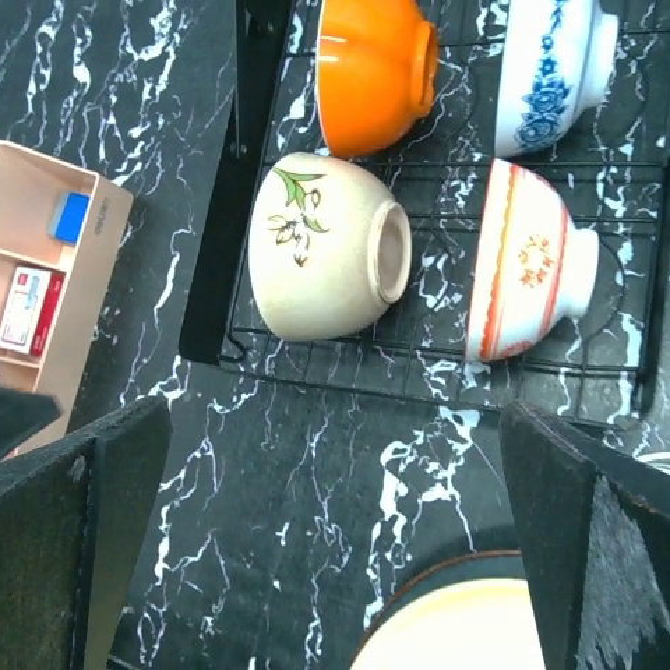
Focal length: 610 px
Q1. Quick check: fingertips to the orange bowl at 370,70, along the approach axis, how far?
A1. 260 millimetres

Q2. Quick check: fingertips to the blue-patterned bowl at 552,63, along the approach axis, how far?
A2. 223 millimetres

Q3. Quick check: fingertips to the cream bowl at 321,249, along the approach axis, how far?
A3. 162 millimetres

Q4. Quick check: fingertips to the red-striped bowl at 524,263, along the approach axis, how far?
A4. 132 millimetres

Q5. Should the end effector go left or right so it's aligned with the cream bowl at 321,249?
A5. left

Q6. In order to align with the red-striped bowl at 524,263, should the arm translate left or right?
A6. right

